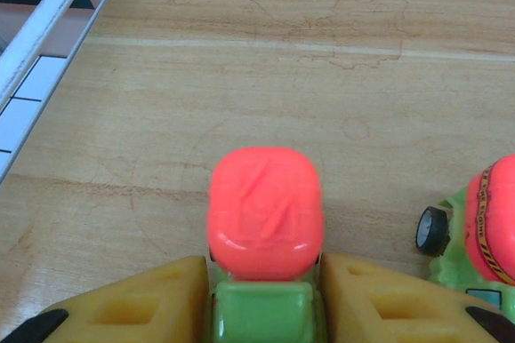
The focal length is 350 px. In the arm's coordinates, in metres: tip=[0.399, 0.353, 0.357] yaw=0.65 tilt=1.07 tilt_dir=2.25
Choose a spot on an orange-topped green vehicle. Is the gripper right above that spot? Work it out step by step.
Orange-topped green vehicle: at (264, 237)
Going straight down, the gripper lands at: (262, 272)
Gap right in the picture ≈ 0.002 m
Gap up in the picture ≈ 0.000 m
Picture right, in the arm's axes = (cos(yaw), sin(yaw)) = (cos(0.65), sin(0.65)) = (0.796, 0.605)
Picture up, in the arm's axes = (-sin(yaw), cos(yaw)) = (-0.605, 0.796)
Move = gap right × picture right + gap up × picture up = 0.002 × (0.796, 0.605) + 0.000 × (-0.605, 0.796) = (0.002, 0.001) m
Target = tip + move = (0.399, 0.353) + (0.002, 0.001) = (0.401, 0.354) m
Distance to move = √(0.002² + 0.001²) = 0.002 m
Lined up (within 0.02 m)? 0.002 < 0.02, so yes
